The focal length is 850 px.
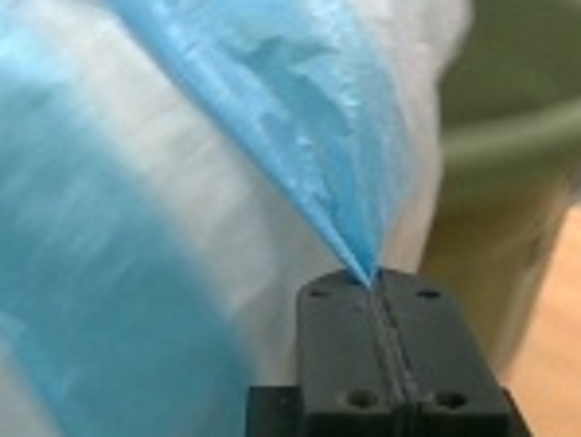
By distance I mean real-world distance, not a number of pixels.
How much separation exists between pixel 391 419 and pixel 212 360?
40 mm

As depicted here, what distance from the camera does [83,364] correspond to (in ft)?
0.360

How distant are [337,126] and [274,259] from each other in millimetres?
20

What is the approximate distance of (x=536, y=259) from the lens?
0.661 ft

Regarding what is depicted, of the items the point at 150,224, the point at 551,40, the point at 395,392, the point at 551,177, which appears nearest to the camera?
the point at 395,392

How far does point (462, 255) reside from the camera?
17.6cm

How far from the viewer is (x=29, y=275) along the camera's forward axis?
4.19 inches

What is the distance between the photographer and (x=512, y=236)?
0.598 feet

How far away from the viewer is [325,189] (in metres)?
0.119

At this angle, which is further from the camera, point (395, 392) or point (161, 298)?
point (161, 298)

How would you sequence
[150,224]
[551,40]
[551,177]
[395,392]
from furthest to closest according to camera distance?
[551,40] → [551,177] → [150,224] → [395,392]

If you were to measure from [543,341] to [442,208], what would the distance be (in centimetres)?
30.0

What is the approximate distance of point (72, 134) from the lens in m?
0.106

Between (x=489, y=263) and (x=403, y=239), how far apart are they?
60 millimetres

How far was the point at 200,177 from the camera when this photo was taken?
0.365 ft

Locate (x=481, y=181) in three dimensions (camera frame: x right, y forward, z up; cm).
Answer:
(3.5, 15.7, 0.7)

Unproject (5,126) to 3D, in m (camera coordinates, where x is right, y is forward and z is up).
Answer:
(-0.035, 0.106, 0.011)

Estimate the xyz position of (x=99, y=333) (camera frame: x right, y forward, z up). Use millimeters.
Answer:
(-25, 109, -15)

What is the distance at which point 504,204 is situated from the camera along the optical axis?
172 millimetres

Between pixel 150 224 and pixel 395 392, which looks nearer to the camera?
pixel 395 392
